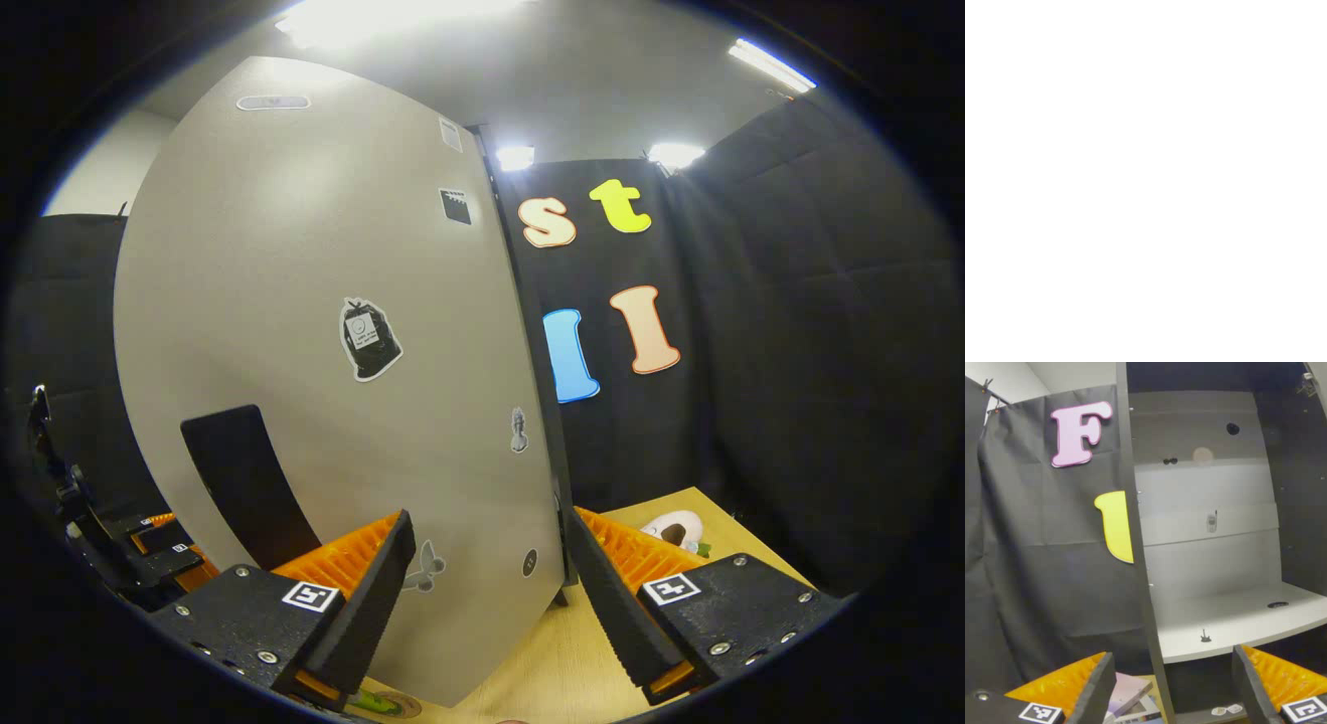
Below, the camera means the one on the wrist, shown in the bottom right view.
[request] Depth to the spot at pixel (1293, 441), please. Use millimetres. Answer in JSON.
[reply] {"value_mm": 508}
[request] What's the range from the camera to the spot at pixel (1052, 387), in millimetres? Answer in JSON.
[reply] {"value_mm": 2766}
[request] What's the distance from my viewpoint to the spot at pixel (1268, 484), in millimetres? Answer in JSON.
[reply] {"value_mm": 635}
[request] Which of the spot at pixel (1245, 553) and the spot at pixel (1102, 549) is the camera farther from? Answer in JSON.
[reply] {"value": "spot at pixel (1102, 549)"}
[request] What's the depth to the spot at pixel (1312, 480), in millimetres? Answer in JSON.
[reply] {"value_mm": 475}
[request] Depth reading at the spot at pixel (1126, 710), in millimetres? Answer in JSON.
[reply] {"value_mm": 537}
